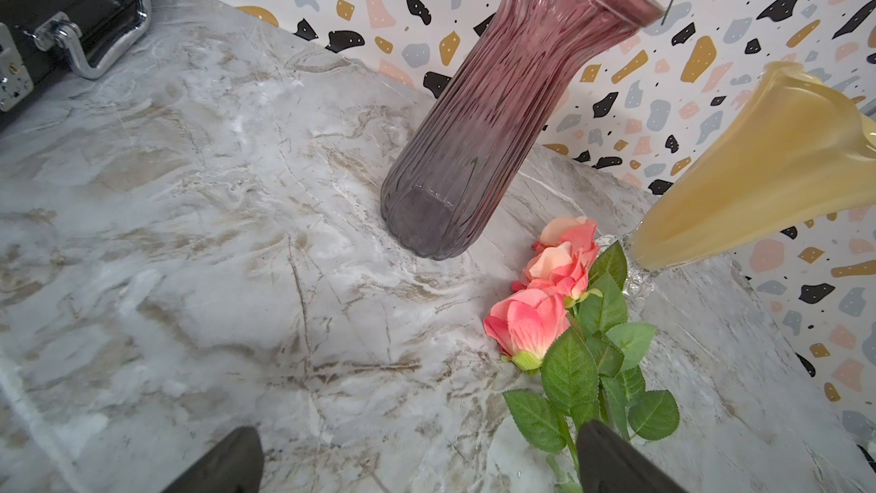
L/R offset from the gripper to the purple vase at (572, 7) = right: 77 millimeters
wrist image vertical delta from the tool axis to the purple vase at (572, 7) = up: 116 millimeters
